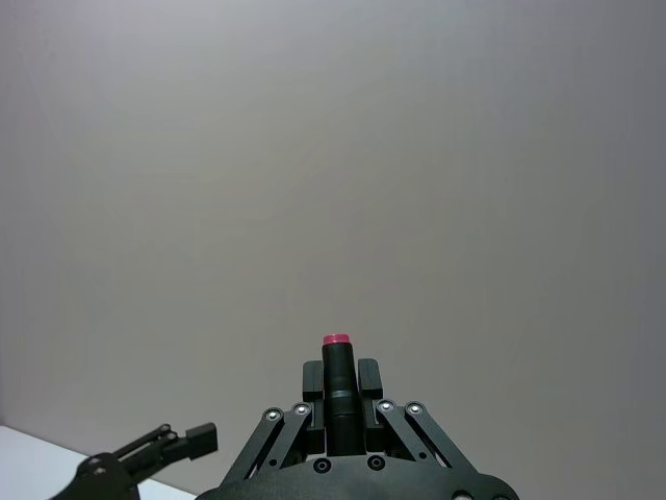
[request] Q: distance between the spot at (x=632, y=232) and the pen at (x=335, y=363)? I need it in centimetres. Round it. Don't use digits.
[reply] twenty-five centimetres
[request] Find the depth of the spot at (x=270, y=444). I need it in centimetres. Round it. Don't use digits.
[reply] thirteen centimetres
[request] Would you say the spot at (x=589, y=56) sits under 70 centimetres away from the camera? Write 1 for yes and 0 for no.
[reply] 1
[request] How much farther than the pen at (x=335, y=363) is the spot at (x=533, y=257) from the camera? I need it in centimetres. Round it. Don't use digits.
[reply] seventeen centimetres
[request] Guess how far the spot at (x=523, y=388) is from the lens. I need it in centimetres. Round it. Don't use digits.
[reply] thirty-three centimetres
